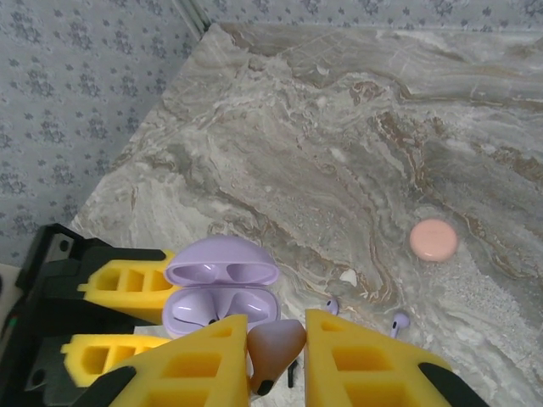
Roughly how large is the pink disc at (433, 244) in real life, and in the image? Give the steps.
Physical size ≈ 4.7 cm
Endpoints: (433, 219), (433, 260)
Apparent size = 260 - 219 = 41 px
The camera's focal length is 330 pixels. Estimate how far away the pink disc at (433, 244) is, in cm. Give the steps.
Depth = focal length · physical size / apparent size = 330 · 4.7 / 41 = 37.8 cm
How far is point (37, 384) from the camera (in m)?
0.135
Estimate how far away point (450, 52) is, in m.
0.490
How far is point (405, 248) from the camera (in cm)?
39.1
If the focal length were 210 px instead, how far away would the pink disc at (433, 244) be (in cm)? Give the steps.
Depth = focal length · physical size / apparent size = 210 · 4.7 / 41 = 24.1 cm
